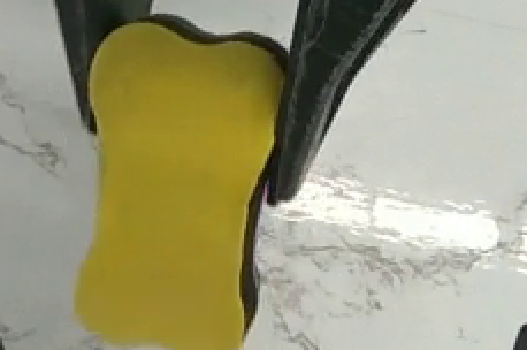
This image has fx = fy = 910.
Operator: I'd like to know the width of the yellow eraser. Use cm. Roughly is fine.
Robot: Width-wise, the yellow eraser comes in at 3 cm.
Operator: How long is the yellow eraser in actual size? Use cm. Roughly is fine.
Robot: The longest measurement of the yellow eraser is around 6 cm.
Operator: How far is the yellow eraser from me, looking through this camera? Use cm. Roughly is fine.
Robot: The yellow eraser is at a depth of 17 cm.
